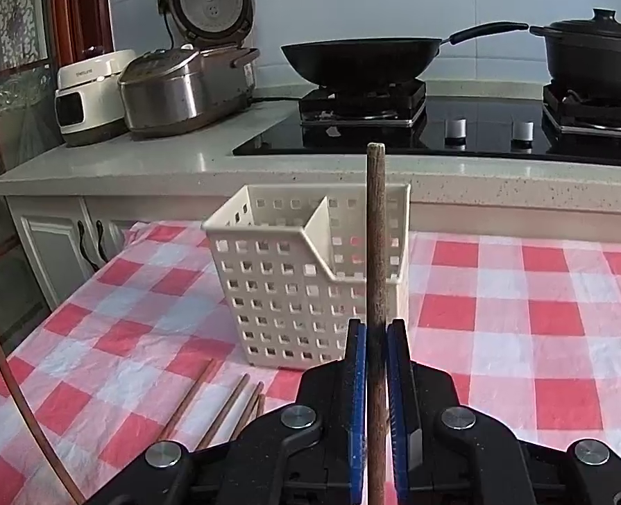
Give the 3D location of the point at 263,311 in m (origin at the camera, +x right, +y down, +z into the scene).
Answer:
(-0.039, 0.048, 0.347)

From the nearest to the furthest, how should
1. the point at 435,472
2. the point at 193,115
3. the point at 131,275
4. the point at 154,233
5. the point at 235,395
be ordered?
the point at 435,472, the point at 235,395, the point at 131,275, the point at 154,233, the point at 193,115

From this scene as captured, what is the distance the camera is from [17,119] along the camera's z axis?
126.0 centimetres

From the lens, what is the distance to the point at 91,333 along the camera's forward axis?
18.25 inches

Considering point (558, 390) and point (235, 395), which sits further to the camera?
point (235, 395)

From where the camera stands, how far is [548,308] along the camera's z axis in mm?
392

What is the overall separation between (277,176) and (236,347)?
0.260 m

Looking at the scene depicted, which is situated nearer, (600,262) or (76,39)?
(600,262)

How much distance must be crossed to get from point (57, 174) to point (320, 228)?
73.6 cm

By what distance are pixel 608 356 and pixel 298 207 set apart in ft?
1.047

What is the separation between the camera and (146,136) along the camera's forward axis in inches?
36.12

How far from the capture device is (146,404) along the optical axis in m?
0.360

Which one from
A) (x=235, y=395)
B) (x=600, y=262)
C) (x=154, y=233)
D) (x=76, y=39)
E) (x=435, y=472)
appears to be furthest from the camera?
(x=76, y=39)

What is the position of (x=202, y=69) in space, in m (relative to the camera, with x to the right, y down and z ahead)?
(-0.245, -0.389, 0.850)

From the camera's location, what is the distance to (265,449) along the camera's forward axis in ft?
0.220

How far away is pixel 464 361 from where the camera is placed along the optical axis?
35.6 centimetres

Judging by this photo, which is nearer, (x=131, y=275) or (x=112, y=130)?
(x=131, y=275)

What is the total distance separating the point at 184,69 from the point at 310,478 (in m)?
0.908

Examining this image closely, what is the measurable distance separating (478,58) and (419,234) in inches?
25.06

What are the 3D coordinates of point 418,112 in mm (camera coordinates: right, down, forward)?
(202, -267, 764)

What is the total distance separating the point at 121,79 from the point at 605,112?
0.987 metres

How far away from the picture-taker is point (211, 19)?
1015 millimetres

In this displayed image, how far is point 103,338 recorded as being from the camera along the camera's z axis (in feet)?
1.482
